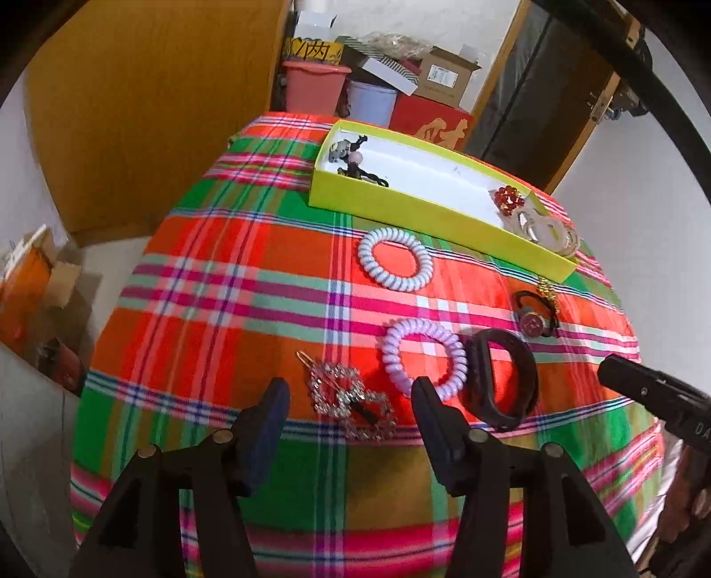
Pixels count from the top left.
From the lens, the spot at column 376, row 137 is about 10.9 in away.
Depth-wise, of the spot at column 194, row 479 and the spot at column 253, row 512, the nearer is the spot at column 194, row 479.
Looking at the spot at column 324, row 193 and the spot at column 467, row 158, the one further back is the spot at column 467, row 158.
The picture puts the spot at column 468, row 88 at a depth of 35.5 in.
In camera coordinates, the spot at column 343, row 106 has a depth of 31.8 in.
In the real scene, the spot at column 343, row 106 and the spot at column 376, row 137 are separated by 30.2 in, point to point.
